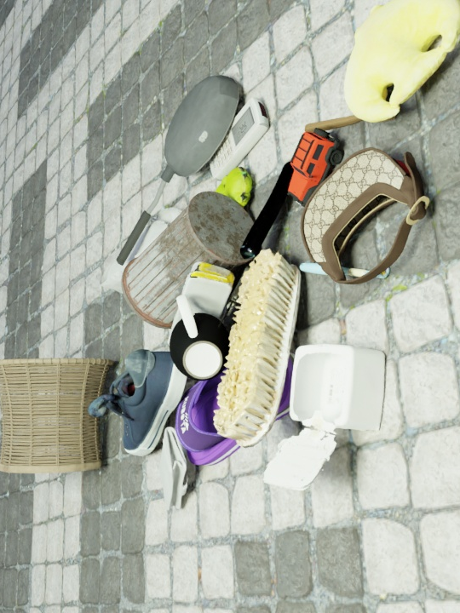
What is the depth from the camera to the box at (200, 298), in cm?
112.8
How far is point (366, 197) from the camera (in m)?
0.877
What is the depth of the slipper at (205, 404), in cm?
107.9
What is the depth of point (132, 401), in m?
1.155
